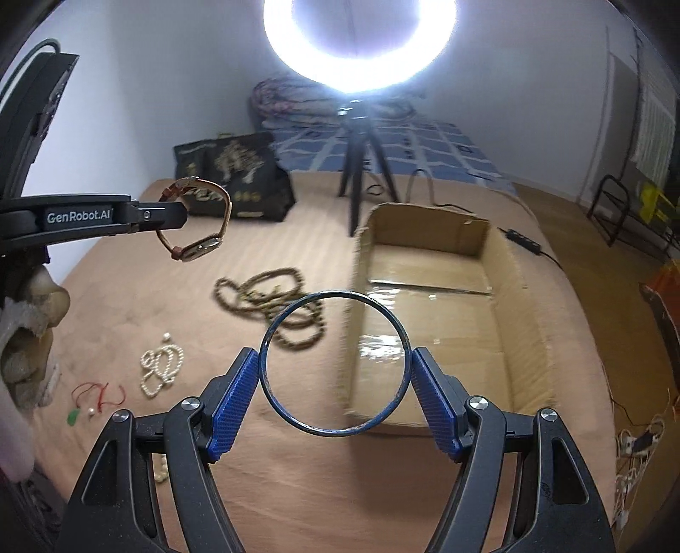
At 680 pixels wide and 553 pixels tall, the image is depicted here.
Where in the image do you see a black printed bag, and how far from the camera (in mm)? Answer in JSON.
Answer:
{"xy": [238, 179], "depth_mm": 394}

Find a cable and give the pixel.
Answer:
(527, 245)

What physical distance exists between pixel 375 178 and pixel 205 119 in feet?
2.31

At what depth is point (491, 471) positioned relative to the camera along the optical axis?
42 mm

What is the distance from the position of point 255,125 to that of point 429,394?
1316mm

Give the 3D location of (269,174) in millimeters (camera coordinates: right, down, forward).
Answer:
(-101, -168, 372)

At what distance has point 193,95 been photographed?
0.63 meters

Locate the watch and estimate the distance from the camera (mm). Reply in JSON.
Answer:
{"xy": [200, 223], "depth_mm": 438}

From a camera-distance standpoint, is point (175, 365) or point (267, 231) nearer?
point (175, 365)

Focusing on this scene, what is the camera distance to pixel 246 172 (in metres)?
0.39

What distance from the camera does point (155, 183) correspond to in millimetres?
591

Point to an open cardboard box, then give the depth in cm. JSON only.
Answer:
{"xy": [527, 298], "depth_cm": 20.6}

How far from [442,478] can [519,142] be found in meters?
1.83

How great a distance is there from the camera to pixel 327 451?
0.18 metres

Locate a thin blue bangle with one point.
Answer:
[263,345]

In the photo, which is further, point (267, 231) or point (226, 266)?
point (267, 231)

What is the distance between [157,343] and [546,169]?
2098mm

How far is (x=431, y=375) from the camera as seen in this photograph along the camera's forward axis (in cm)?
9.1

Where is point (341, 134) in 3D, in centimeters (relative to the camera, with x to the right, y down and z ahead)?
(2.7, -56.6, 88.5)

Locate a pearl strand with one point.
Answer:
(164,370)

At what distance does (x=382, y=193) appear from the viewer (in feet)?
1.58

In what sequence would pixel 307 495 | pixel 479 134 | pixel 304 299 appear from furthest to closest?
pixel 479 134
pixel 307 495
pixel 304 299

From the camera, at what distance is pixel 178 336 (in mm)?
264
